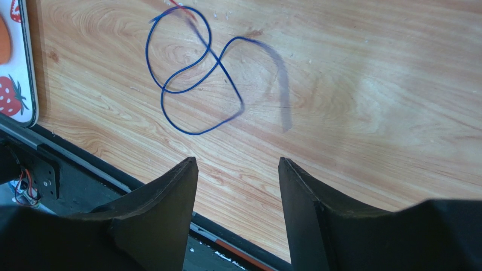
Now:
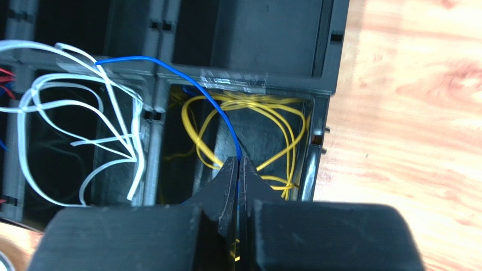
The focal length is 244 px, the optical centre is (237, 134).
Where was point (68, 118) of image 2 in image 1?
out of view
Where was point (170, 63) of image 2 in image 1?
out of view
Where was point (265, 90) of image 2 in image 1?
out of view
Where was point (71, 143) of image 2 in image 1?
out of view
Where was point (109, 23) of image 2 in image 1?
out of view
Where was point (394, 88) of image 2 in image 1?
out of view
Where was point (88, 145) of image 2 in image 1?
out of view
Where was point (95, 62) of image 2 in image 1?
out of view
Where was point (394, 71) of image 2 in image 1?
out of view
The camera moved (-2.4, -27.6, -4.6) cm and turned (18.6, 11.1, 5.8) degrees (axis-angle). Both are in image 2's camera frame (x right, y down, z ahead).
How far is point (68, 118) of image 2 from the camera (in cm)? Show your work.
In image 1: out of view, so can't triangulate
Depth ~ 23.2 cm
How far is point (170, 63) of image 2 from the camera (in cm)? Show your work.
In image 1: out of view, so can't triangulate
Depth ~ 16.7 cm
